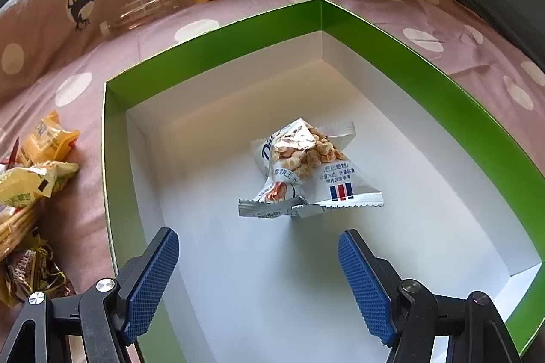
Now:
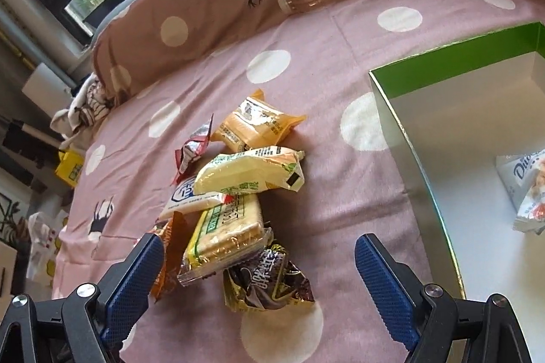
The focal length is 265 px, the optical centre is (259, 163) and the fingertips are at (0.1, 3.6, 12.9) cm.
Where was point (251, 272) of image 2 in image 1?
[13, 269]
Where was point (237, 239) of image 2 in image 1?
out of view
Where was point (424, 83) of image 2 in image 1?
[171, 82]
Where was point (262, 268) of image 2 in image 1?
[20, 265]
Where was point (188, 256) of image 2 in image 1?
out of view
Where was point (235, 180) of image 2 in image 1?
[12, 192]
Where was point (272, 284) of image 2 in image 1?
[28, 279]
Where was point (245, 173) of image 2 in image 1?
[17, 185]
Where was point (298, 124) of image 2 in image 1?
[76, 139]
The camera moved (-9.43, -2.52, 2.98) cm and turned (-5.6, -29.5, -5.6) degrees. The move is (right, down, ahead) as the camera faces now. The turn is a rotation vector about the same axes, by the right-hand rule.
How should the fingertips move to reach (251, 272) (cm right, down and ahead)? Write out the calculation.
Match in image 1: (13, 269)
Lens distortion: too large to triangulate
Estimated depth ≈ 16.1 cm
Right of the camera ≈ -0.5 cm
Down from the camera ≈ 7.1 cm
From the fingertips = (right, down, depth) - fingertips = (-0.5, 7.1, 16.1) - (0.1, 3.6, 12.9) = (-0.6, 3.5, 3.2) cm
Between the fingers? no
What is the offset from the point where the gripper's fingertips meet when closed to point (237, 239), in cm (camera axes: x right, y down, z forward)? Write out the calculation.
Match in image 1: out of view, so can't triangulate
Estimated depth ≈ 16.0 cm
Right of the camera = (x - centre x) · depth / focal length = (237 - 259) · 16.0 / 265 = -1.3 cm
Down from the camera = (y - centre y) · depth / focal length = (239 - 163) · 16.0 / 265 = 4.6 cm
From the fingertips = (right, down, depth) - fingertips = (-1.3, 4.6, 16.0) - (0.1, 3.6, 12.9) = (-1.4, 1.0, 3.1) cm
Between the fingers? no
